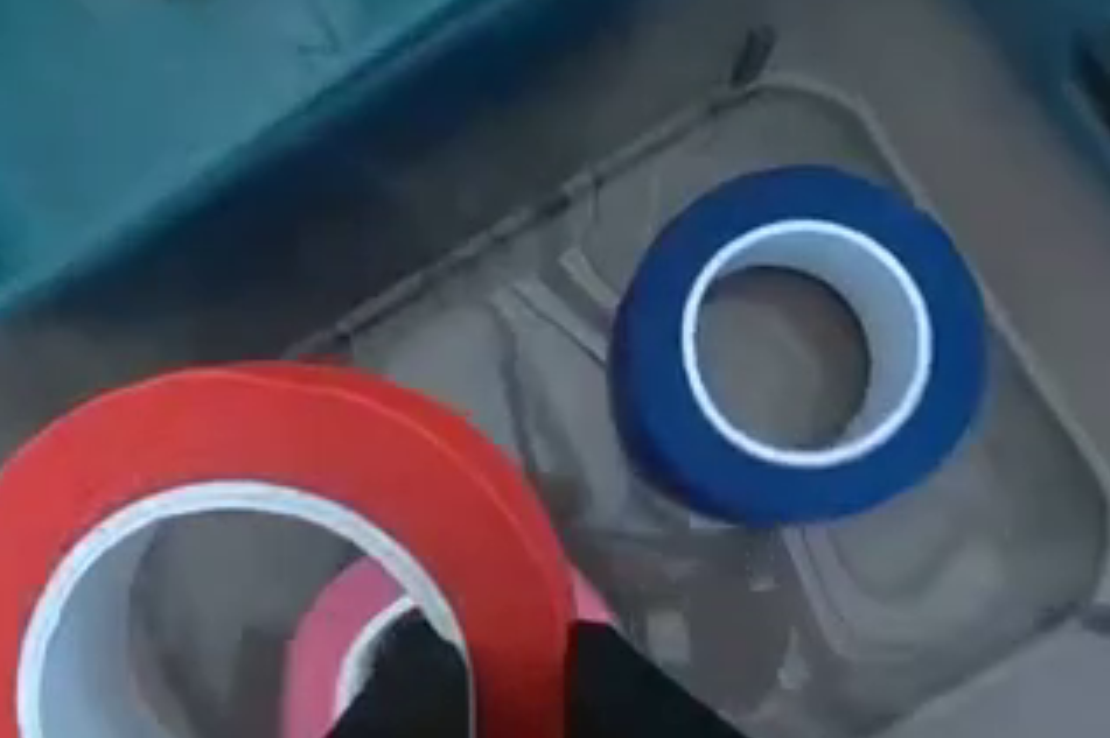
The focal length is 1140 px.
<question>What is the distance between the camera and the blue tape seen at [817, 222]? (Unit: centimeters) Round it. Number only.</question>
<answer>19</answer>
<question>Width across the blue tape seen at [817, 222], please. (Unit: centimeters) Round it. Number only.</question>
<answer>6</answer>
